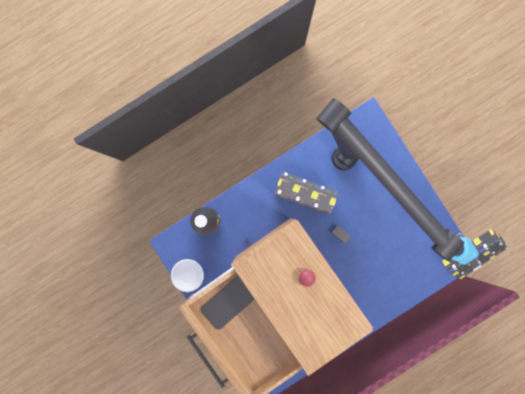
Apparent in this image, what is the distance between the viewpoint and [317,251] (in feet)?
7.07

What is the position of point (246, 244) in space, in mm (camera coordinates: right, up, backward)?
(-48, -141, -2580)

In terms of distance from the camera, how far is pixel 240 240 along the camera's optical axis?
101.60 inches

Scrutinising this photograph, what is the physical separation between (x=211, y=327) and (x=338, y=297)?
36.4cm

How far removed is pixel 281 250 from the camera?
215.5cm

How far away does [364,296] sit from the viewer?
8.455 ft

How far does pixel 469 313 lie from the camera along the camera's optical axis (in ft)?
8.19

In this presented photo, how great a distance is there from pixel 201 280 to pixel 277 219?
29.0 cm

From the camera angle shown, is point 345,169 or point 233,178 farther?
point 233,178

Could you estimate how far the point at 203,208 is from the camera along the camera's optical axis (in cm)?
238.6

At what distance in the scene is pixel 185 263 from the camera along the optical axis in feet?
8.43

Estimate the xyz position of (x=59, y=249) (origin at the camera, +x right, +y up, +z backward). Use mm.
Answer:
(-770, -198, -3269)

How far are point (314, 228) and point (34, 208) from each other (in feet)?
4.05

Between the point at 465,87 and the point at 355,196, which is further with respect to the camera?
the point at 465,87

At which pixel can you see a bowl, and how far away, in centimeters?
(187, 275), 257.5 centimeters

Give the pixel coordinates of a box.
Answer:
(485,253)

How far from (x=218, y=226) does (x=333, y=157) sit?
0.40 m

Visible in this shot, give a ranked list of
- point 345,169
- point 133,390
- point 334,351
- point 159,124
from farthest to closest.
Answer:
point 133,390 > point 159,124 > point 345,169 > point 334,351

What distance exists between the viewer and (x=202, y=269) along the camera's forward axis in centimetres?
254.4
